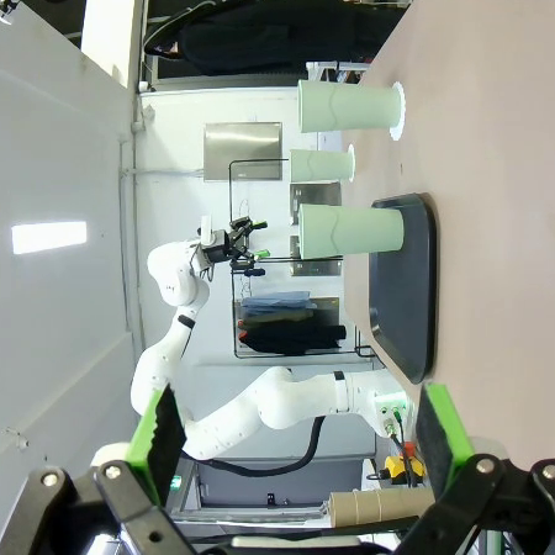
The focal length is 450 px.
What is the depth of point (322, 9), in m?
2.073
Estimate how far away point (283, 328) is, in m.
4.404
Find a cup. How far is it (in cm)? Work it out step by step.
Location: (334, 231)
Edges: (351, 207), (351, 253)
Apparent span = 253 − 207 = 46 px
Actual span ≈ 6.9 cm
Depth = focal length × actual span / apparent span = 450 × 6.9 / 46 = 67.5 cm
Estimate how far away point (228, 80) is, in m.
4.182
